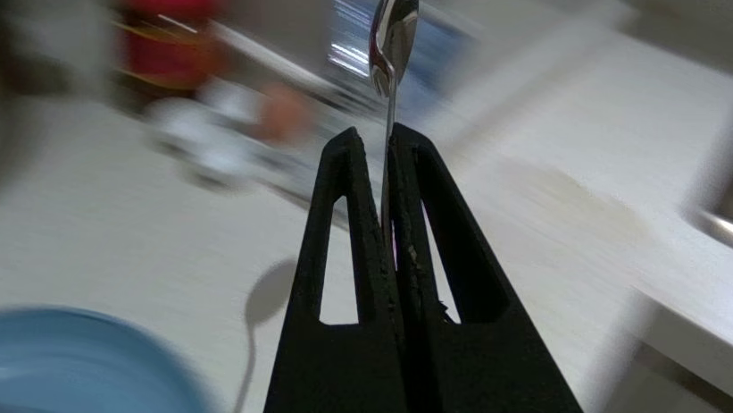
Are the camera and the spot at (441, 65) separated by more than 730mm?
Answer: No.
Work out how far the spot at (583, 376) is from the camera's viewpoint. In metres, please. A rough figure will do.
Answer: 0.36m.
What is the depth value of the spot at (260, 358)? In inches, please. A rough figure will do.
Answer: 14in.
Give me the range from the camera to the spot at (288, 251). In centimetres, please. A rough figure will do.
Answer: 42cm.
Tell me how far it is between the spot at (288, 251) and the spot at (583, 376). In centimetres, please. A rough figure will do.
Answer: 21cm.
